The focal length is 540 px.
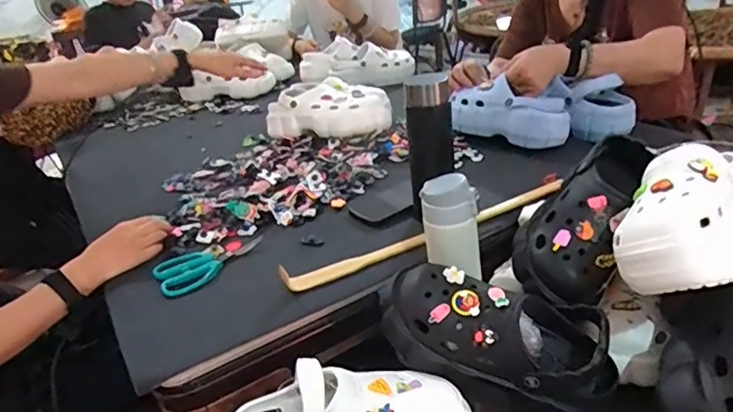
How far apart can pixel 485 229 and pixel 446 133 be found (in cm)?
15.5

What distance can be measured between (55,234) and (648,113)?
1.61 metres

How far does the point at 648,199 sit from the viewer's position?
0.54 meters

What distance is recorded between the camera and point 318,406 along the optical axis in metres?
0.50

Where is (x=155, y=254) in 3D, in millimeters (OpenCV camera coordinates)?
(-313, 72, 805)

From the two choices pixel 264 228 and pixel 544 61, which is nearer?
pixel 264 228

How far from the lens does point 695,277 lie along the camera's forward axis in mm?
469

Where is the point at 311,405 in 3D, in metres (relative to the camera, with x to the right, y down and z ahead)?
(-0.051, 0.185, 0.503)

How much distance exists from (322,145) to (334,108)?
0.256ft

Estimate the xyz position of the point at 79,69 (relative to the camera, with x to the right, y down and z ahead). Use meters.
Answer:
(-0.515, -0.245, 0.975)

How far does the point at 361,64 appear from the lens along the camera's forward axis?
1.49 meters

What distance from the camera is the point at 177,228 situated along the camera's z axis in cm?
84.9

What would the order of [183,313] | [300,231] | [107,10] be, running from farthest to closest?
[107,10] > [300,231] > [183,313]

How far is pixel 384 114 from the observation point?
1.10 m

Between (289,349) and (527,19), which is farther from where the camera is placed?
(527,19)

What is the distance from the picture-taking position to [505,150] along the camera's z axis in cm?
103.5

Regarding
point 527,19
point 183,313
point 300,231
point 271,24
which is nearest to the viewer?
point 183,313

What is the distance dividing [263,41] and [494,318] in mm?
1462

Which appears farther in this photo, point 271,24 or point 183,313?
point 271,24

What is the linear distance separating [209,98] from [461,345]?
3.976ft

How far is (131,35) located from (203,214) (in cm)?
189.1

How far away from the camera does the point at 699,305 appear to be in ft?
1.80

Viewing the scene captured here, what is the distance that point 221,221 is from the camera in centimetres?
85.2
